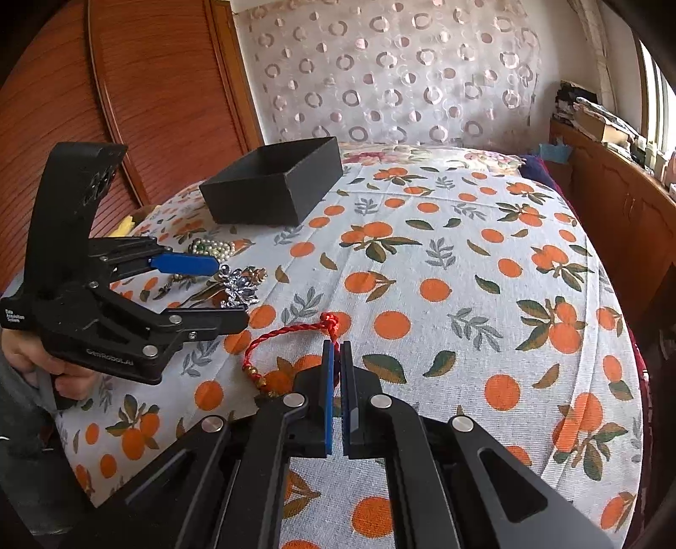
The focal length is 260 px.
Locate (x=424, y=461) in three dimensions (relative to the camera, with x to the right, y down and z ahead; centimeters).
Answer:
(2.2, 4.3, 5.0)

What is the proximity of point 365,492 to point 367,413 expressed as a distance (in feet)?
0.17

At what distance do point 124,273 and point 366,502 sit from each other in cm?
20.8

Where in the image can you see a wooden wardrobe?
(161,85)

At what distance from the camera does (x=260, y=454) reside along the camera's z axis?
53mm

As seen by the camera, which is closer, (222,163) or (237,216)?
(237,216)

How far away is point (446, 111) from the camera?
4.958ft

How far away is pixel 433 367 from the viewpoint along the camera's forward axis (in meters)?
0.13

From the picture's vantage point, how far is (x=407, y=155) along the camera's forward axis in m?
1.09

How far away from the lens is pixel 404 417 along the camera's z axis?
0.07 meters

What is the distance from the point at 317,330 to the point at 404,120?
2.08 m

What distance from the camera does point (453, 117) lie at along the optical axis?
5.002ft

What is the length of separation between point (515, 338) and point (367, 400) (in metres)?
0.11

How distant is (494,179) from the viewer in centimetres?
26.9

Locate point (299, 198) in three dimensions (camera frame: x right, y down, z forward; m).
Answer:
(-0.035, -0.083, 0.239)

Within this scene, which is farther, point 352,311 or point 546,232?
point 546,232

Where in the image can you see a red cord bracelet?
(292, 334)

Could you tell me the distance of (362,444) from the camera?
0.209 feet

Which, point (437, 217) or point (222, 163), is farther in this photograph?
point (222, 163)
